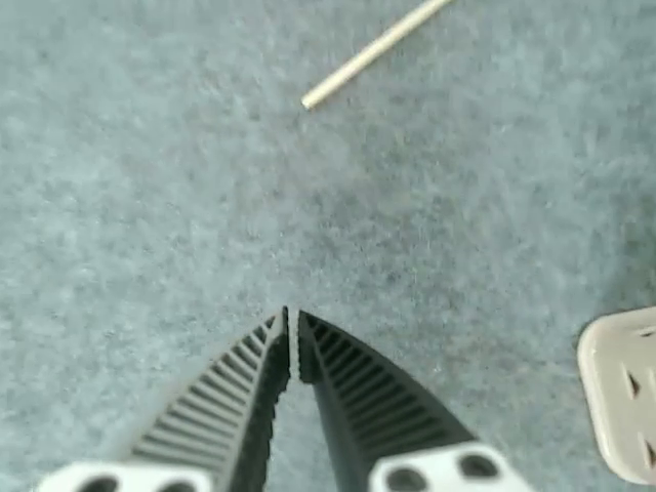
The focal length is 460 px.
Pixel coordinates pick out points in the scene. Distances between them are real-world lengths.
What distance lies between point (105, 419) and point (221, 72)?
172mm

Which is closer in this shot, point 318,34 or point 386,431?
point 386,431

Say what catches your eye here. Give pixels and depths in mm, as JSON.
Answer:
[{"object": "basket", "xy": [622, 395], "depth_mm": 198}]

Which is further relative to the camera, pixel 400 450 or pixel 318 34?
pixel 318 34

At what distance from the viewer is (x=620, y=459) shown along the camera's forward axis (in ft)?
0.648

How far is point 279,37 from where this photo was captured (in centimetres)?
23.1

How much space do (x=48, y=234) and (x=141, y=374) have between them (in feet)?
0.263

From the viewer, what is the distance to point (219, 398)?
0.308ft

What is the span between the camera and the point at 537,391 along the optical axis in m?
0.211

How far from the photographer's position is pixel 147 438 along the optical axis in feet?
0.278

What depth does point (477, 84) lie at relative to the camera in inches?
8.98

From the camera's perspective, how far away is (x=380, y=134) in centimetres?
22.6

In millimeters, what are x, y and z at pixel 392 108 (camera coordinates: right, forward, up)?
(32, 227, 68)

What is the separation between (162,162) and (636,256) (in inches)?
9.02

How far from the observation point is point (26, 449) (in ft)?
0.682

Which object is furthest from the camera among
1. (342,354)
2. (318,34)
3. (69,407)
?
(318,34)

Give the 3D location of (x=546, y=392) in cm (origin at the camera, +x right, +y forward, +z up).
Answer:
(10.0, 21.1, -6.6)

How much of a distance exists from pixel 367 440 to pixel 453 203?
15.8cm
